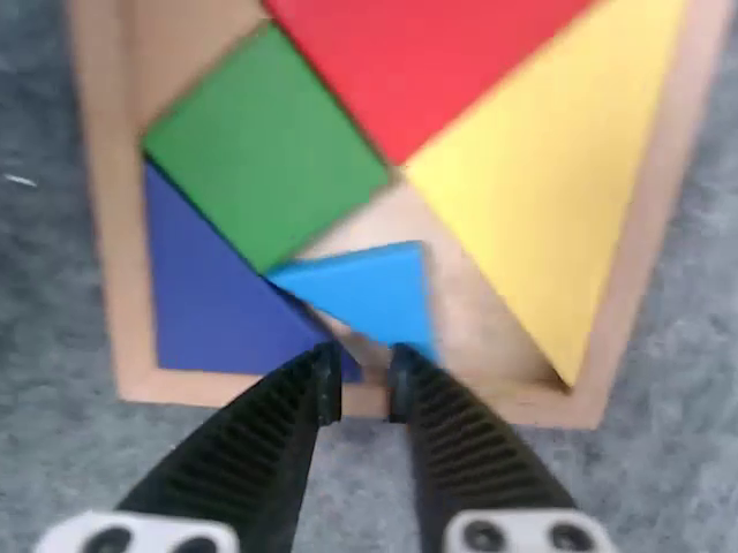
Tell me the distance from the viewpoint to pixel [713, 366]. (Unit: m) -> About 0.139m
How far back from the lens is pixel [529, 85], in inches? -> About 4.1in
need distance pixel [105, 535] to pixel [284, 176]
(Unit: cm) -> About 7.0cm
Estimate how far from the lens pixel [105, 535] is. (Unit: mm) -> About 72mm
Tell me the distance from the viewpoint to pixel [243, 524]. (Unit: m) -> About 0.077m
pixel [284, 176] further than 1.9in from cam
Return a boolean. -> True
